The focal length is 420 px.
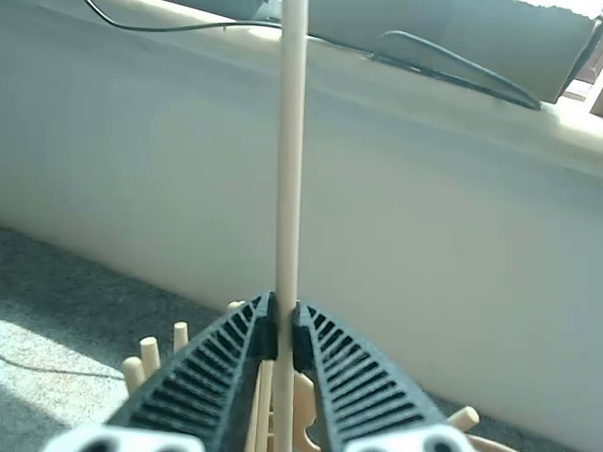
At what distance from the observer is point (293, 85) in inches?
4.14

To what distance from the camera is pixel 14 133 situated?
0.430 meters

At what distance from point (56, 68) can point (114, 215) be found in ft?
0.472

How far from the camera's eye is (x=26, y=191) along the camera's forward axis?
458 millimetres

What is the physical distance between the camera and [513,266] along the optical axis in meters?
0.335

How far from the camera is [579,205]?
0.988ft

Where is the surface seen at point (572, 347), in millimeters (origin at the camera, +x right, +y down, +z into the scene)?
(213, 99, 349)

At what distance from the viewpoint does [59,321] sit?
38.0cm

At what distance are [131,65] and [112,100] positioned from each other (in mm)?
41

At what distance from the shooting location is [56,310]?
1.280 ft

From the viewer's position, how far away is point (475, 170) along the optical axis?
1.021 ft

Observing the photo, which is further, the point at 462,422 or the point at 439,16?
the point at 439,16

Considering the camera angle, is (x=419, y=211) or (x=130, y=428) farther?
(x=419, y=211)

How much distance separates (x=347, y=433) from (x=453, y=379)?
0.356 m

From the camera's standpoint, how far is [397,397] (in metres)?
0.088

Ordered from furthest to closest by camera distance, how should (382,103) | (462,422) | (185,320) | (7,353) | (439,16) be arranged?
(185,320) > (7,353) > (382,103) > (439,16) > (462,422)

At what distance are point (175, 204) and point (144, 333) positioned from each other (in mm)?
123

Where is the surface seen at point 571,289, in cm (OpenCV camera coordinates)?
(20.0, 4.9, 32.9)

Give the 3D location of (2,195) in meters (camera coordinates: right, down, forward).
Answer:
(-0.344, -0.035, 0.471)

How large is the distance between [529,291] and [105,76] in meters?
0.398

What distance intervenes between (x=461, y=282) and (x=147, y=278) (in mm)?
317

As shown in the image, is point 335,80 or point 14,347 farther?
point 14,347

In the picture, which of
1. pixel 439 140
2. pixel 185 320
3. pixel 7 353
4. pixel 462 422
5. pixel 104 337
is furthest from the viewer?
pixel 185 320
